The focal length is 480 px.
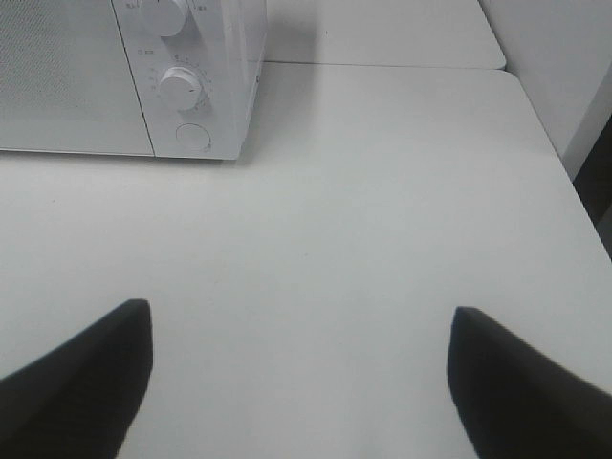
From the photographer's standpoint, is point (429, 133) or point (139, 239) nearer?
point (139, 239)

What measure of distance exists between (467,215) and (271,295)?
0.702 feet

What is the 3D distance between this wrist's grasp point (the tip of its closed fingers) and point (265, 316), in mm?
280

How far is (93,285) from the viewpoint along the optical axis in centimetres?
41.2

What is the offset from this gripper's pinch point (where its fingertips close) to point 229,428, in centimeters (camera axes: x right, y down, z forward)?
(-5.3, 11.7, 21.0)

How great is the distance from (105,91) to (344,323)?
315 mm

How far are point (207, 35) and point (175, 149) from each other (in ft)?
0.449

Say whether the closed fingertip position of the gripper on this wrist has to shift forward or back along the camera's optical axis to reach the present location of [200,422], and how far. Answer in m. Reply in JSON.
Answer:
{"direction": "forward", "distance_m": 0.213}

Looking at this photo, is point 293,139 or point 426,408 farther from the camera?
point 293,139

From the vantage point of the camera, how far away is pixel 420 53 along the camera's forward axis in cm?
71.3

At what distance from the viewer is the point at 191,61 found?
1.436 ft

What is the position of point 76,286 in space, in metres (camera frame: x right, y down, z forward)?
(-0.197, 0.063, 0.411)

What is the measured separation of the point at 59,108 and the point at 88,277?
181 millimetres

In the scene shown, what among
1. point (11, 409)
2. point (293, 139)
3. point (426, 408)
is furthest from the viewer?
point (293, 139)

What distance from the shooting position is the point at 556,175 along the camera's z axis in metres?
0.523

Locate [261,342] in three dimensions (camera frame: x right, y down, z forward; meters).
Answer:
(-0.035, 0.103, 0.376)

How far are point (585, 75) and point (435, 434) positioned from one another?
0.401 metres

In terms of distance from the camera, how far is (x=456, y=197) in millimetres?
496

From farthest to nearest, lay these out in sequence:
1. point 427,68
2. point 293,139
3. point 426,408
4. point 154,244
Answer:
point 427,68
point 293,139
point 154,244
point 426,408

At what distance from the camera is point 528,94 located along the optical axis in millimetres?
639

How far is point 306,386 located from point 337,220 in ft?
0.564

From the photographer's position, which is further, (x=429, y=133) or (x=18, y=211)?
(x=429, y=133)

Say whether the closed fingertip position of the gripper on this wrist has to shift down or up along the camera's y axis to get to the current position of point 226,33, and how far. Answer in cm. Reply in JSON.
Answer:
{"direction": "up", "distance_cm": 18.8}

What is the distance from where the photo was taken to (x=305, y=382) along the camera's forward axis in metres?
0.353

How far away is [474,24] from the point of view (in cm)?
78.0

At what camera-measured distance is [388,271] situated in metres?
0.427

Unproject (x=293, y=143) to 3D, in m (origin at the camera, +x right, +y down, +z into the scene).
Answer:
(-0.016, -0.080, 0.558)
